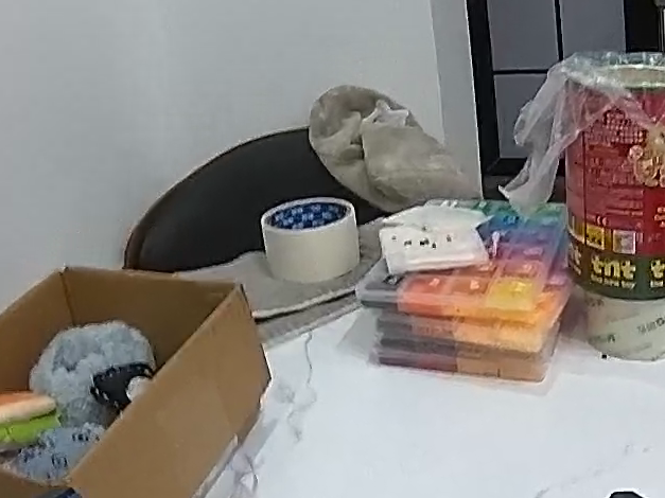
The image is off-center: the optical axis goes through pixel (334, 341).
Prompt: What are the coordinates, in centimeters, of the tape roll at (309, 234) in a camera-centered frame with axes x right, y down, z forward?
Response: (-2.7, -6.1, 67.9)

